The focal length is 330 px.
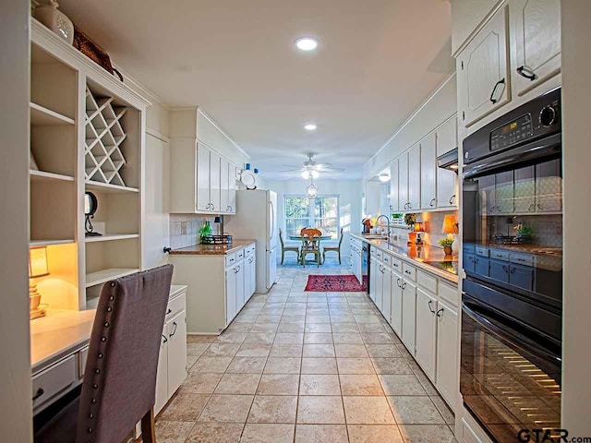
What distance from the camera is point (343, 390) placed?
2.43 metres

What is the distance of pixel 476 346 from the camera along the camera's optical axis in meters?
1.63

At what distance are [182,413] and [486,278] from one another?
2.01m

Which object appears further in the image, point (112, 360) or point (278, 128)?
point (278, 128)

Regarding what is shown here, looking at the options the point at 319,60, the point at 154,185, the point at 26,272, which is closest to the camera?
the point at 26,272

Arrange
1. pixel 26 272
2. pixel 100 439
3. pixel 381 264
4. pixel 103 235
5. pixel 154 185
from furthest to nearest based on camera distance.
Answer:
1. pixel 381 264
2. pixel 154 185
3. pixel 103 235
4. pixel 100 439
5. pixel 26 272

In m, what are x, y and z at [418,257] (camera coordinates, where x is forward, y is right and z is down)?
(2.93, 1.09, 0.32)

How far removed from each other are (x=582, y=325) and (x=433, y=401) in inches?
67.9

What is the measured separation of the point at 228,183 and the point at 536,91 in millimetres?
4351

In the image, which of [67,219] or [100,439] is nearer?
[100,439]

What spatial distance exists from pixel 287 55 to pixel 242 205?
131 inches

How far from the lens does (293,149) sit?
5.82 meters

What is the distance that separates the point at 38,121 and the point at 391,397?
2730 mm

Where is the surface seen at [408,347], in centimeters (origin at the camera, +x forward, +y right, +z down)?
(297, 102, 114)

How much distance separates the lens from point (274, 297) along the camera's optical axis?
208 inches

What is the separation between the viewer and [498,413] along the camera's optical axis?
143cm

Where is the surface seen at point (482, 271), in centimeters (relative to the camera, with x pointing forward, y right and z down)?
(156, 88, 24)

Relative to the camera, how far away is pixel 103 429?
1174 mm

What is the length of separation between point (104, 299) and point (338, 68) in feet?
7.85

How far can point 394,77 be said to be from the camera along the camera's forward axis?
2.87 metres

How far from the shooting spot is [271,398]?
7.64 feet

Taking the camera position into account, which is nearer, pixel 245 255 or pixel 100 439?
pixel 100 439

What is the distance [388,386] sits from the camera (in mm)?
2488
